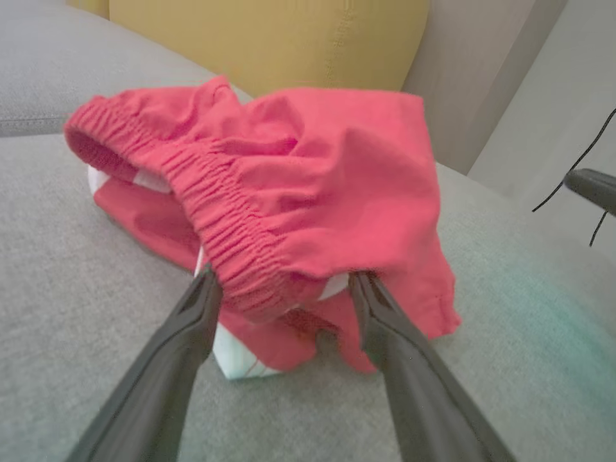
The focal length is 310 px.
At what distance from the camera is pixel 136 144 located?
0.122 meters

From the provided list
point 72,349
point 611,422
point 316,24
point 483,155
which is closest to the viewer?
point 72,349

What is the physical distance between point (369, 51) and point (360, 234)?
2.115 ft

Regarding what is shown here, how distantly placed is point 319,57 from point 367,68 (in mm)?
122

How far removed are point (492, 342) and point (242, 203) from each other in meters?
0.170

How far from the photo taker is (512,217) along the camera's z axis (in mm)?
401

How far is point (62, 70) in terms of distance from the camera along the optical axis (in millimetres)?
408

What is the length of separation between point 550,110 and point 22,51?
1122 millimetres

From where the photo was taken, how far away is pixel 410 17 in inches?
26.77

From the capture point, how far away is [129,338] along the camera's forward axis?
0.108 metres

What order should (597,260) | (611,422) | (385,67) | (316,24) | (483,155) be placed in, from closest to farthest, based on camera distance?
1. (611,422)
2. (597,260)
3. (316,24)
4. (385,67)
5. (483,155)

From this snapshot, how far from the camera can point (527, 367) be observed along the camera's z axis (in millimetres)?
179

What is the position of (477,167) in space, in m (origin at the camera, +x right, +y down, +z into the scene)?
(0.508, -0.191, 0.984)

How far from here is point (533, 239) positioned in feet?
1.189

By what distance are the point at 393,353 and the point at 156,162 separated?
100 millimetres

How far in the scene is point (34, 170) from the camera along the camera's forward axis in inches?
6.84

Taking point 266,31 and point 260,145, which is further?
point 266,31

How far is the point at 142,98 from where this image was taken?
0.436 ft

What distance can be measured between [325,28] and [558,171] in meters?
0.716

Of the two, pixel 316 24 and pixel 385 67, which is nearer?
pixel 316 24

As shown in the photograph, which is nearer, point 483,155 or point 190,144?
point 190,144

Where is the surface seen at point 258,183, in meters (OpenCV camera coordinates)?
(-0.017, -0.016, 0.106)

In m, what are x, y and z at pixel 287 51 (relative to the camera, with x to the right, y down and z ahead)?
(-0.040, -0.349, 0.620)
